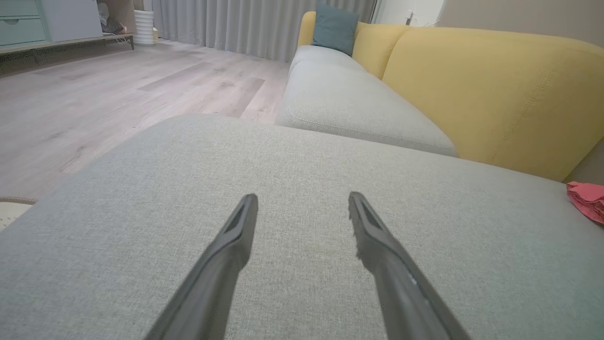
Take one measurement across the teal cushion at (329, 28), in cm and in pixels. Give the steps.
Physical span ≈ 43.6 cm
Endpoints: (314, 25), (354, 33)
Span in pixels = sqrt((354 - 314)^2 + (33 - 25)^2) = 41 px
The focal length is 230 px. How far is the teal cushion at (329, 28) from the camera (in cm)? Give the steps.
Distance from the camera = focal length * physical span / span in pixels = 230 * 43.6 / 41 = 244.6 cm
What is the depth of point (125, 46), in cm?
244.7
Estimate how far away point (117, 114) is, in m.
1.165
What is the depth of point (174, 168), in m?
0.298
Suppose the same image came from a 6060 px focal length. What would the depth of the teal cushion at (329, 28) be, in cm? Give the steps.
Distance from the camera = focal length * physical span / span in pixels = 6060 * 43.6 / 41 = 6444.3 cm
